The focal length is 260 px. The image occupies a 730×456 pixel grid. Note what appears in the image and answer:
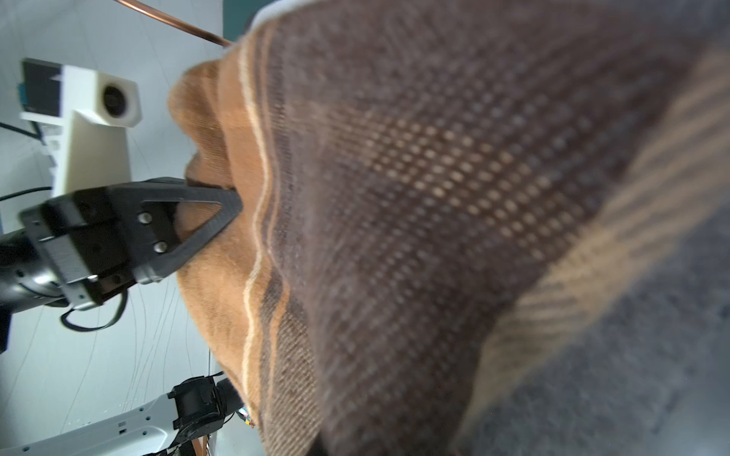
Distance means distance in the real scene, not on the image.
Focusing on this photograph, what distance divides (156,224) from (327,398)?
169mm

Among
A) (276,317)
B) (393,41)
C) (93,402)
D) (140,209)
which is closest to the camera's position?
(393,41)

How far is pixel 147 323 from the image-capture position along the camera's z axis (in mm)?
630

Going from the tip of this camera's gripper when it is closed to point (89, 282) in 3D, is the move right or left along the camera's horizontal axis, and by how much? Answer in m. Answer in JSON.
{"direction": "left", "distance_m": 0.168}

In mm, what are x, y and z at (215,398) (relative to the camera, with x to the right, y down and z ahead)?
(-278, 297, 472)

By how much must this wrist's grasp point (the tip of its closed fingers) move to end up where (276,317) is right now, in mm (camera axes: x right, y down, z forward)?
(-52, -6, 41)

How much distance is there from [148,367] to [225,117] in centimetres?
81.6

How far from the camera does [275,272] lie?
0.450ft

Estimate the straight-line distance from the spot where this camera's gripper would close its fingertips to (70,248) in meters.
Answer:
0.181

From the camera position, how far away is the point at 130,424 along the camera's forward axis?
0.379 metres

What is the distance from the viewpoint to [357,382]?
60 millimetres

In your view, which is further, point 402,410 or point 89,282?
point 89,282

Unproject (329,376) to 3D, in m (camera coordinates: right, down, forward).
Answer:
(-0.009, 0.035, 0.064)

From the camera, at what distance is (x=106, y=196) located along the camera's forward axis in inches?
6.09

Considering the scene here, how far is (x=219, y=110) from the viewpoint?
14.6 cm

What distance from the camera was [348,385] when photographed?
0.060m

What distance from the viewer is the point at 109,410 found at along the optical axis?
62.8 centimetres

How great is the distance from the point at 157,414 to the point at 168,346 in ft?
1.107

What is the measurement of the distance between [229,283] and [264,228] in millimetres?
62

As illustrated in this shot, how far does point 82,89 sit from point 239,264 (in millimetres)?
128

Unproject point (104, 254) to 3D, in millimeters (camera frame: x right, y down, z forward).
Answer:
(-156, 16, 152)

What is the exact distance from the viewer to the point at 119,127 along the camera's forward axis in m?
0.166

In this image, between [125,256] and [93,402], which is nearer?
[125,256]

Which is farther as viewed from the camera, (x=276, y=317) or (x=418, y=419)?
(x=276, y=317)

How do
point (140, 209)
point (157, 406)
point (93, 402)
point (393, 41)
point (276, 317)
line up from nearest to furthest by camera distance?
point (393, 41) < point (276, 317) < point (140, 209) < point (157, 406) < point (93, 402)

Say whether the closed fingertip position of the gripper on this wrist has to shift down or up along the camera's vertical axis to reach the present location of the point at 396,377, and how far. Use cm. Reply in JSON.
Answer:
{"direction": "up", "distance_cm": 1.9}

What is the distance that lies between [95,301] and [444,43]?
217 millimetres
